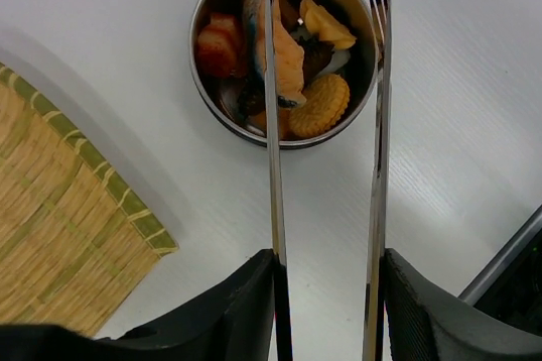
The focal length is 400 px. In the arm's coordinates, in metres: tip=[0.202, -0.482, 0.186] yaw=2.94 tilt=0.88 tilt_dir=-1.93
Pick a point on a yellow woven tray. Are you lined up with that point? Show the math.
Yellow woven tray: at (79, 238)
Going straight down, the gripper lands at: (291, 232)
Offset right in the picture ≈ -0.150 m
Offset up in the picture ≈ -0.001 m
Picture right, in the arm's axes = (cos(yaw), sin(yaw)) = (cos(2.94), sin(2.94)) = (-0.980, 0.200)
Picture up, in the arm's axes = (-sin(yaw), cos(yaw)) = (-0.200, -0.980)
Move = offset right · picture right + offset up · picture up = -0.150 · (-0.980, 0.200) + (-0.001) · (-0.200, -0.980) = (0.147, -0.029) m
Goal = tip + move = (0.202, -0.482) + (0.147, -0.029) = (0.349, -0.511) m
Distance to move = √(0.147² + (-0.029)²) = 0.150 m
Lined up (within 0.02 m)? 0.150 ≥ 0.02, so no
